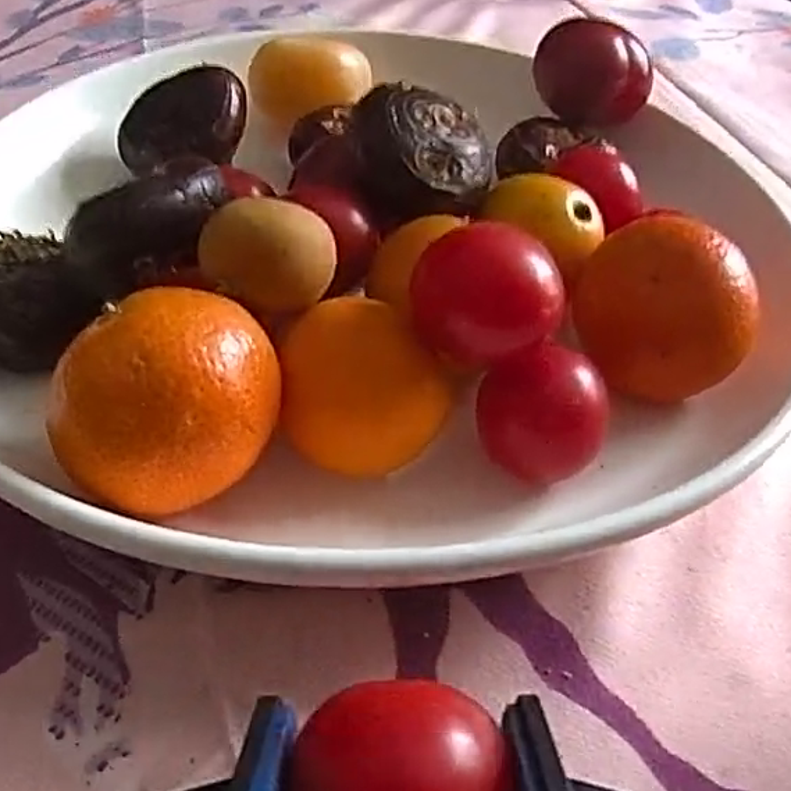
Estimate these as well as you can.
Is it untrue that the small brown kiwi-like fruit @ column 271, row 253 is not right of the red tomato @ column 488, row 291?
Options: yes | no
no
If you trim the photo inward from its left edge, which gets cut off first, the red tomato @ column 488, row 291 or the small brown kiwi-like fruit @ column 271, row 253?
Options: the red tomato | the small brown kiwi-like fruit
the small brown kiwi-like fruit
